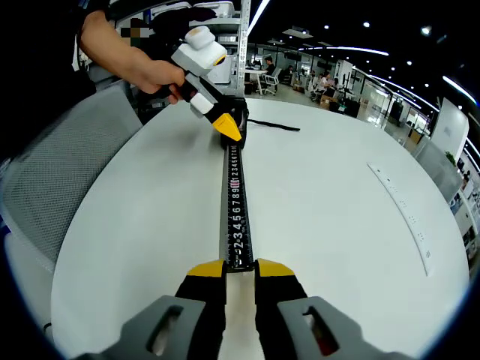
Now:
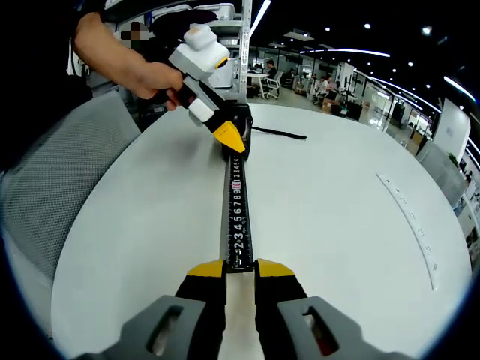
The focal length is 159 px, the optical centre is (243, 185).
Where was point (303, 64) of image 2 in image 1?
[301, 61]
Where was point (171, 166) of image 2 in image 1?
[173, 154]
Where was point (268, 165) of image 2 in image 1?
[263, 153]
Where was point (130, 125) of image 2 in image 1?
[132, 118]
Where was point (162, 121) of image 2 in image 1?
[164, 114]
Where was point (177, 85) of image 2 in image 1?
[179, 81]
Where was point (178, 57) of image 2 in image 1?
[180, 56]
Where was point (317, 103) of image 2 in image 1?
[315, 99]
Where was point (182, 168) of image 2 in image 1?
[183, 155]
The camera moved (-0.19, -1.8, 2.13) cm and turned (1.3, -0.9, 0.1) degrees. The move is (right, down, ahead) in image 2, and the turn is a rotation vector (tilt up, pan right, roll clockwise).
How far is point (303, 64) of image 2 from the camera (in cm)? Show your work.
In image 1: (301, 61)
Lens distortion: too large to triangulate
Estimated depth ≈ 434.3 cm
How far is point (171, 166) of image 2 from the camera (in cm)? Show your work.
In image 1: (173, 154)
Lens distortion: too large to triangulate
Estimated depth ≈ 24.6 cm
